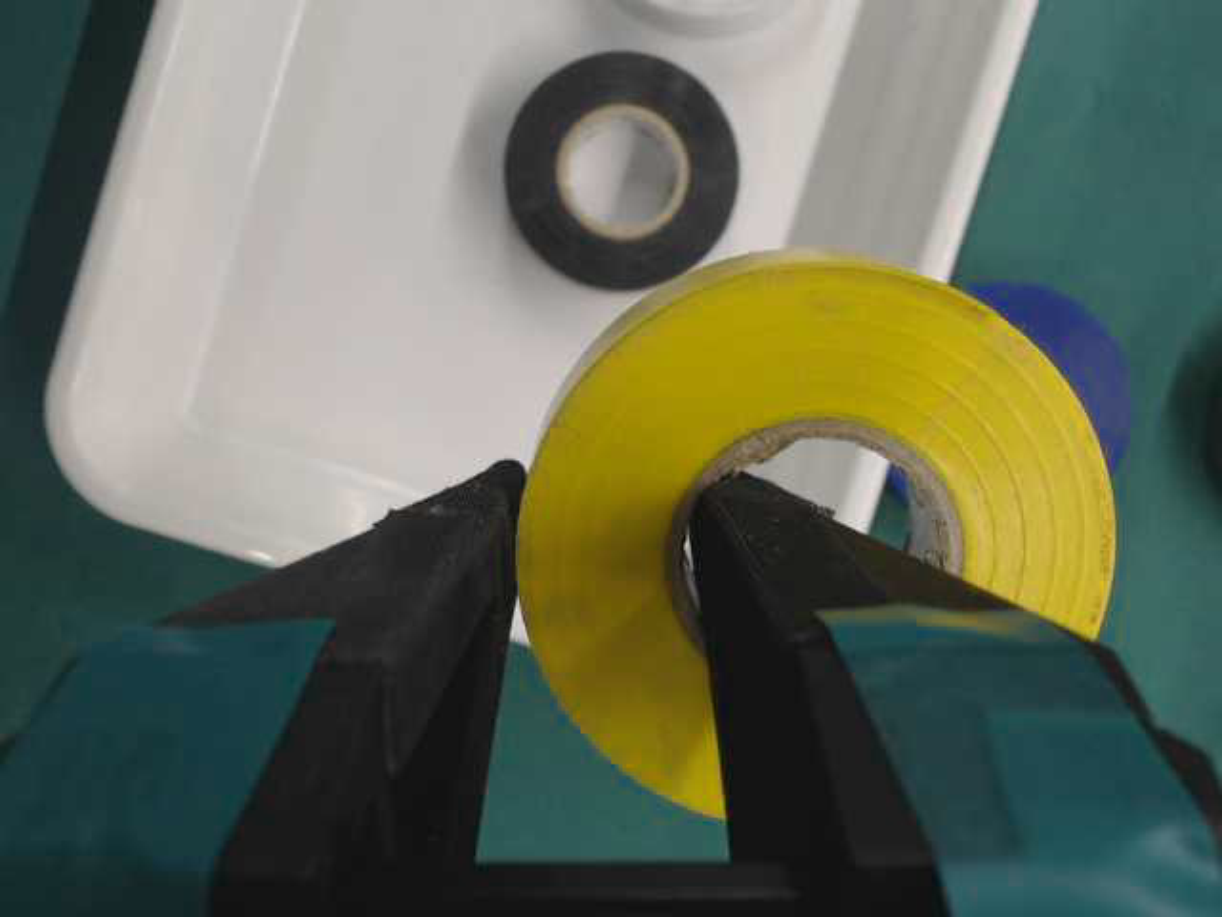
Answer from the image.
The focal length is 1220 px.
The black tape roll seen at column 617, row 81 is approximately 0.065 m in width.
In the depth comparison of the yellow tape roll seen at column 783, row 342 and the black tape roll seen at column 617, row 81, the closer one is the yellow tape roll.
